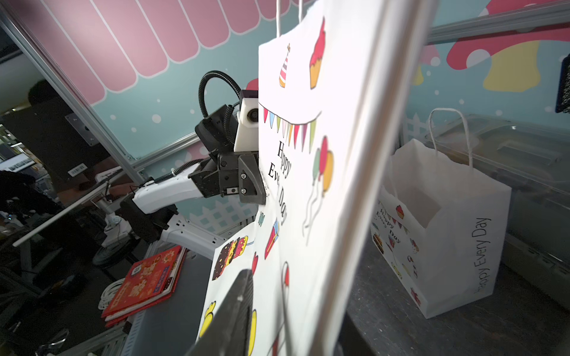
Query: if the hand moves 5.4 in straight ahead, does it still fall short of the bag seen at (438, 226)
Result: yep
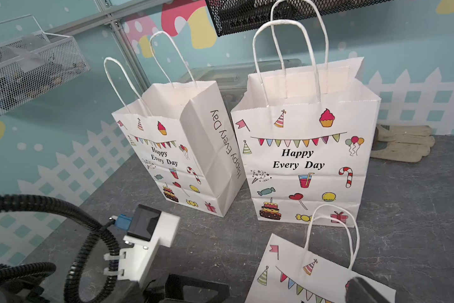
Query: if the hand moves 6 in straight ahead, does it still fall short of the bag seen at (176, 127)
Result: yep
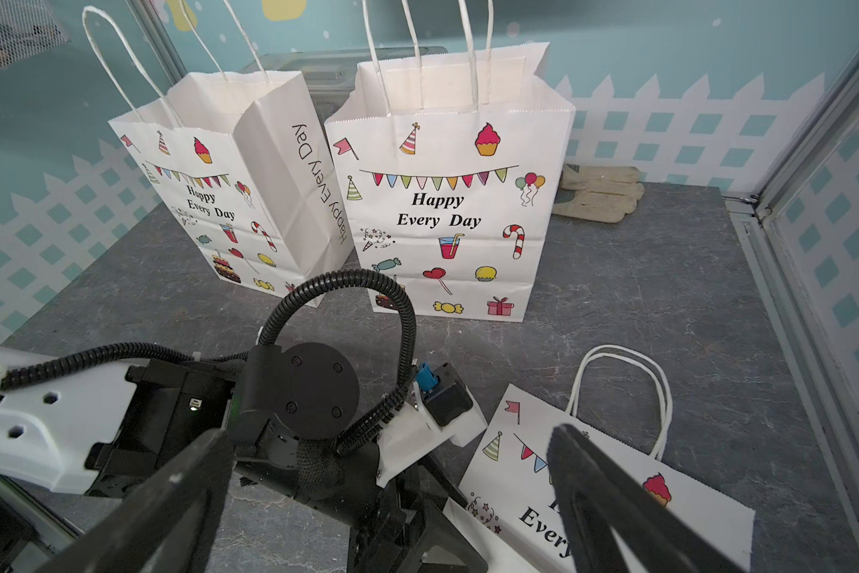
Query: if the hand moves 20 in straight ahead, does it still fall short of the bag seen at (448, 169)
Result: nope
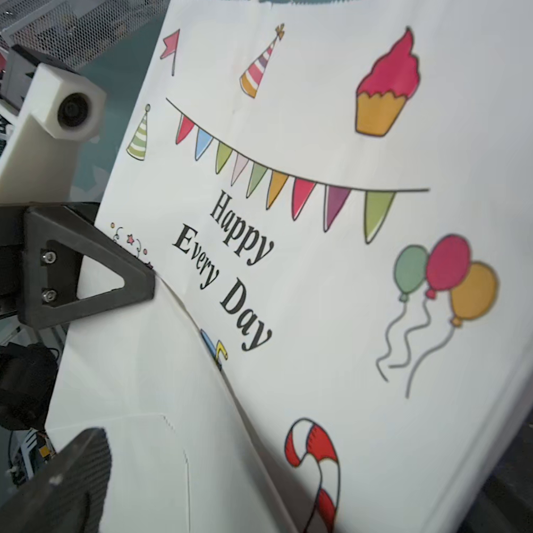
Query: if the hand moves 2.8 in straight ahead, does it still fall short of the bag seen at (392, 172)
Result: nope
